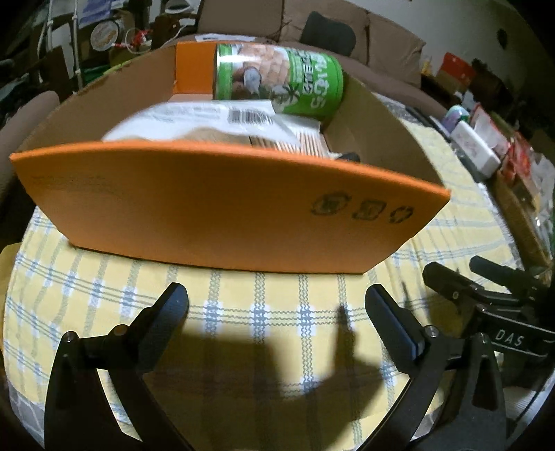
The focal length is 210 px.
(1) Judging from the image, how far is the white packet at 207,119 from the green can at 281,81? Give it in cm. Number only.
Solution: 12.9
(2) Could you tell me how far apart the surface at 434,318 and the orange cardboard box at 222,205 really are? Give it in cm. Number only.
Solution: 20.1
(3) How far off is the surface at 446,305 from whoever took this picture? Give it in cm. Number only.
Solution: 15.1
